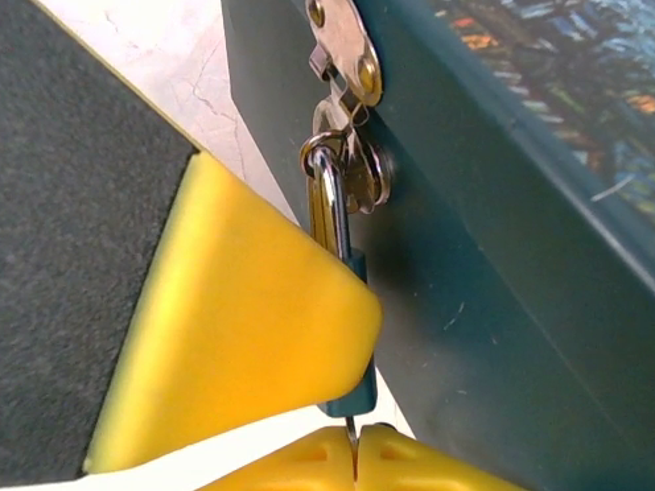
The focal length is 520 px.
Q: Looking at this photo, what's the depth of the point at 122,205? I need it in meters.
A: 0.049 m, roughly.
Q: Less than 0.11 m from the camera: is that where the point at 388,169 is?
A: Yep
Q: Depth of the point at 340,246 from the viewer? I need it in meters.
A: Roughly 0.087 m.
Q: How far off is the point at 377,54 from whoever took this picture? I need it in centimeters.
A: 7.5 cm, roughly.
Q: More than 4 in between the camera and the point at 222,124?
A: Yep
